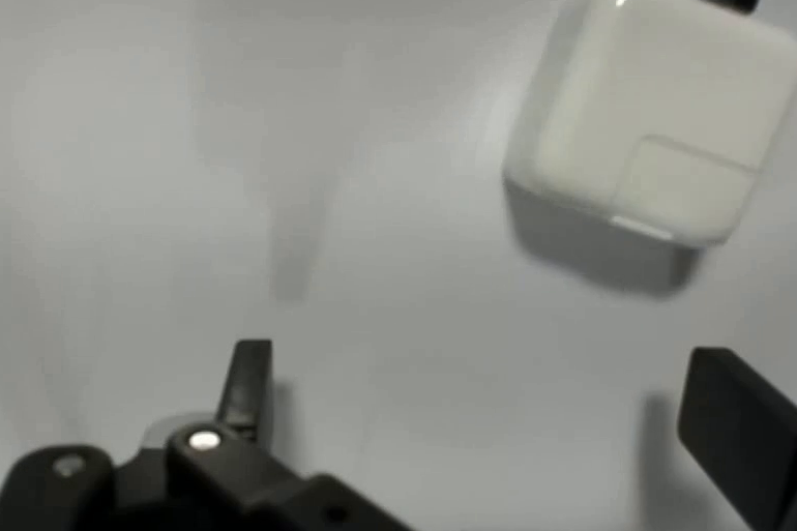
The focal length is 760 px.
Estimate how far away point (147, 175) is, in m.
0.172
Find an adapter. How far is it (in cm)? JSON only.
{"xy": [663, 112], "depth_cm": 14.6}
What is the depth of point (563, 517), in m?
0.198
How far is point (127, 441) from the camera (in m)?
0.186
